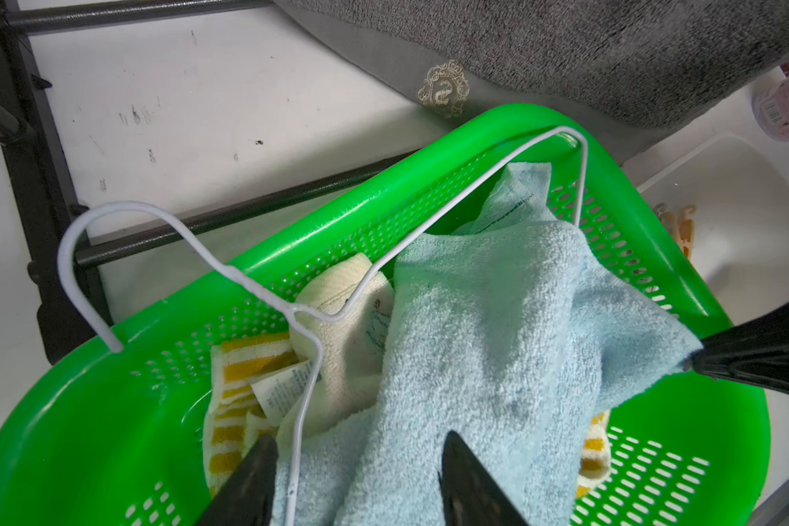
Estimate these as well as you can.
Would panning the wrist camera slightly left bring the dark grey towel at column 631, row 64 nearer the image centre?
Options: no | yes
no
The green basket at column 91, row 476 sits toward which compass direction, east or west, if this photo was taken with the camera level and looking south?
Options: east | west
east
